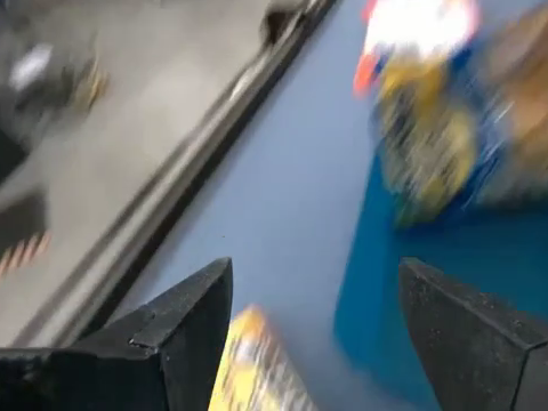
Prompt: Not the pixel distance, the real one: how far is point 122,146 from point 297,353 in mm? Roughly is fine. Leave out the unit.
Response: 2060

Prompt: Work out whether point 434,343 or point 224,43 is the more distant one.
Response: point 224,43

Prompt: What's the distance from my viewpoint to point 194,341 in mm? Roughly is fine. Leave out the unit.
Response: 74

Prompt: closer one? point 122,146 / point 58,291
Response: point 58,291

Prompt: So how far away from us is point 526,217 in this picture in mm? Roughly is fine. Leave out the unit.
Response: 249

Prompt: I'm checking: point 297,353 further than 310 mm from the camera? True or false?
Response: false

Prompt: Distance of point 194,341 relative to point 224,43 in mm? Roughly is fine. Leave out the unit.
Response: 2727

